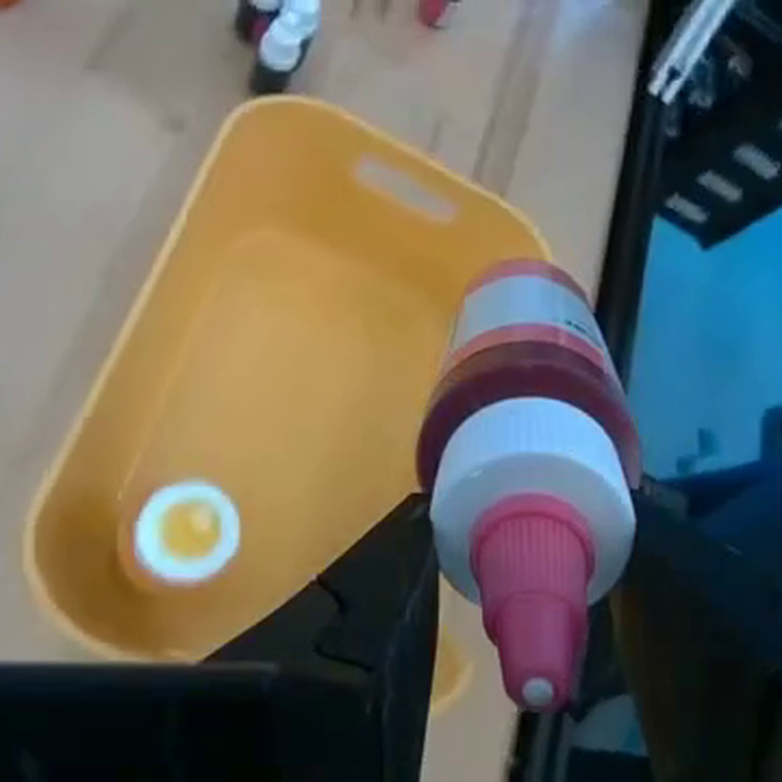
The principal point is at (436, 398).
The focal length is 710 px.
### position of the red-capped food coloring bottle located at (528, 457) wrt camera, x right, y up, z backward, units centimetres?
(1.2, -0.8, -9.0)

